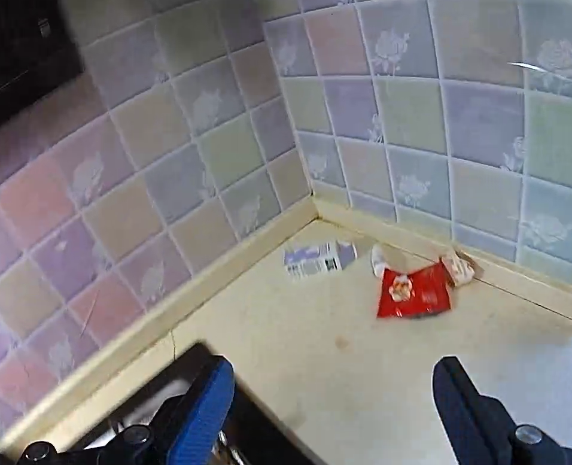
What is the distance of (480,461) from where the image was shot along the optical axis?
0.206 ft

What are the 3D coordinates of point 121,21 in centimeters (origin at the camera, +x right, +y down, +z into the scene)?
(-24.0, -29.6, 42.1)

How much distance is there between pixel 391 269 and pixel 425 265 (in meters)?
0.054

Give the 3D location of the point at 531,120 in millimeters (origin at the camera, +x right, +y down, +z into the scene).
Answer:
(251, -125, 313)

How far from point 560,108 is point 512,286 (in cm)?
26.2

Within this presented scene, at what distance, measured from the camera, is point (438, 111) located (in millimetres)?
404

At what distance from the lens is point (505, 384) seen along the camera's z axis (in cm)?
35.0

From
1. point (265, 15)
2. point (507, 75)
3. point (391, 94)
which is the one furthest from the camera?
point (265, 15)

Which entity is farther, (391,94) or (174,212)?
(174,212)

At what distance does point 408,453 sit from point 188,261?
0.446 m

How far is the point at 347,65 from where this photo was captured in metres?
0.471

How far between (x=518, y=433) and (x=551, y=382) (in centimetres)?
39.1

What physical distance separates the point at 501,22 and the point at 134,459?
413 millimetres

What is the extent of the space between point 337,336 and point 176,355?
0.867 feet

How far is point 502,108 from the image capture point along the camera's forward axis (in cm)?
33.4

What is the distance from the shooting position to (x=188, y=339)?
0.577m

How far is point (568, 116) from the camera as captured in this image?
0.899 ft

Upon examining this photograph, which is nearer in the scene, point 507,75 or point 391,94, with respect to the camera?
point 507,75

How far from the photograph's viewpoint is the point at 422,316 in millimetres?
474

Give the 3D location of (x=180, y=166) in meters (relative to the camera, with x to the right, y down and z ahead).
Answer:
(-0.165, -0.103, 0.551)

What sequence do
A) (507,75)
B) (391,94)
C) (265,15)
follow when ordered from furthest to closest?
(265,15) → (391,94) → (507,75)

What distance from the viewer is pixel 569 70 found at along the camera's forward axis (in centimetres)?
24.7

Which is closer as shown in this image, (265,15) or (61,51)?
(61,51)
